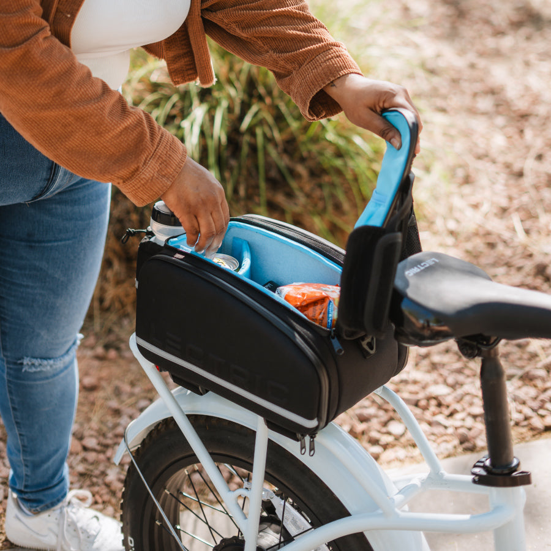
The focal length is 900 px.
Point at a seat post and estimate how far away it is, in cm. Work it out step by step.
Location: (497, 414)
Edges: (488, 348), (503, 473)
Size in pixels = √((503 − 488)² + (473 − 348)²) = 126 px
Real size ≈ 17.4 cm
Depth = focal length × real size / size in pixels = 900 × 17.4 / 126 = 124.3 cm
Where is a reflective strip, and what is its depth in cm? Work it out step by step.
Location: (230, 386)
Edges: (136, 340), (314, 427)
Size in pixels = √((314 − 136)² + (427 − 340)²) = 198 px
Real size ≈ 30.2 cm
Depth = focal length × real size / size in pixels = 900 × 30.2 / 198 = 137.3 cm
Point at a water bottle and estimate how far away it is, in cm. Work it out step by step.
Location: (164, 223)
Edges: (158, 201), (168, 238)
Size in pixels = √((168 − 158)² + (238 − 201)²) = 38 px
Real size ≈ 6.3 cm
Depth = focal length × real size / size in pixels = 900 × 6.3 / 38 = 149.2 cm
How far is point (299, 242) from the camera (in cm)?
149.8
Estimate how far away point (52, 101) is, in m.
1.243
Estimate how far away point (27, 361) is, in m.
1.738
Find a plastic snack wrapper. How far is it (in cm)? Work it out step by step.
Location: (313, 301)
Edges: (278, 287), (337, 311)
Size in pixels = √((337 − 278)² + (311 − 287)²) = 64 px
Real size ≈ 9.8 cm
Depth = focal length × real size / size in pixels = 900 × 9.8 / 64 = 137.8 cm
